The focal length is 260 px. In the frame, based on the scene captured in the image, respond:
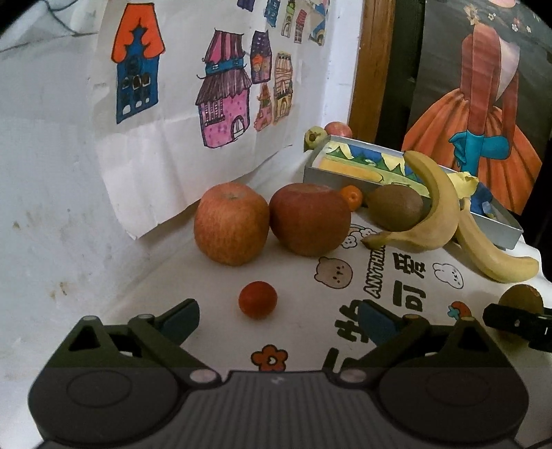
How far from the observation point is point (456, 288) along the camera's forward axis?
0.204m

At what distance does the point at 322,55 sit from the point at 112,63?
0.478 m

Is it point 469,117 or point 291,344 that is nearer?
point 291,344

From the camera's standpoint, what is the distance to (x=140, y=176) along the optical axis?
14.4 cm

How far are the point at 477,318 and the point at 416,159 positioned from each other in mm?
203

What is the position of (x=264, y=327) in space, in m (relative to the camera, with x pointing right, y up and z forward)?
(-0.009, -0.056, 0.159)

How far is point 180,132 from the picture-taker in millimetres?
169

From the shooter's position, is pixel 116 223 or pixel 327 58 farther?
pixel 327 58

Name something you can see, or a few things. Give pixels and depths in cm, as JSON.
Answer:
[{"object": "lighter apple", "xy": [230, 223], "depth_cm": 17.5}, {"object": "darker apple", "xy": [309, 219], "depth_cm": 19.4}, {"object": "small red fruit", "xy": [257, 299], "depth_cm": 15.6}]

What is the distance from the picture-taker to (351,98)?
539 millimetres

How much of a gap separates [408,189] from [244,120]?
0.195 m

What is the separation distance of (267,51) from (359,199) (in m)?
0.206

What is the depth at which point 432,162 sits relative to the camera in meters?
0.270

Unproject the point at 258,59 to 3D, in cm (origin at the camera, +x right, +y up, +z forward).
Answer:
(-2.0, 18.6, 21.5)

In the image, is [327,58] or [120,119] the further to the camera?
[327,58]

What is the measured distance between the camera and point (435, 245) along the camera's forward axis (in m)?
0.224

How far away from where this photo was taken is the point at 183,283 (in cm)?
18.0

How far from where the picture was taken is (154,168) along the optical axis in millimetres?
152
